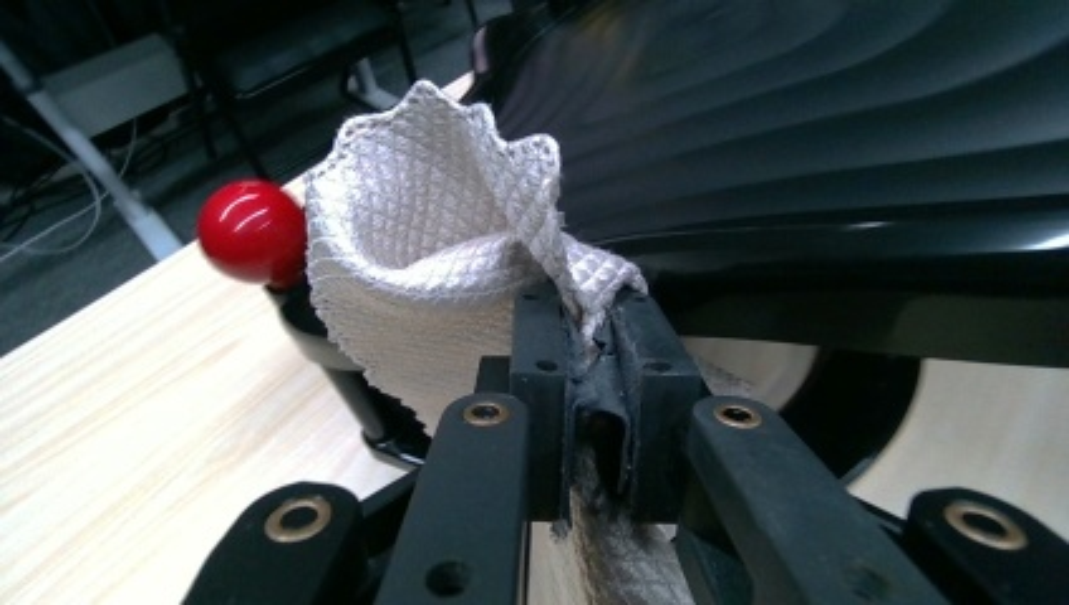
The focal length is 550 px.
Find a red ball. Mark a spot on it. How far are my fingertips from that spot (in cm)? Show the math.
Where the fingertips would meet: pixel (580, 339), depth ≈ 11.4 cm
Red ball: pixel (250, 230), depth ≈ 15.9 cm
Forward = object depth - fingertip depth = 15.9 - 11.4 = 4.5 cm
Right of the fingertips ≈ -9.2 cm
Down from the fingertips ≈ -2.9 cm
Distance = √(forward² + right² + down²) = √(4.5² + (-9.2)² + (-2.9)²) = 10.6 cm
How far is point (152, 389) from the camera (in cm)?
30.7
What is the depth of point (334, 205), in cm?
13.0
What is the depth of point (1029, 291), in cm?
8.8
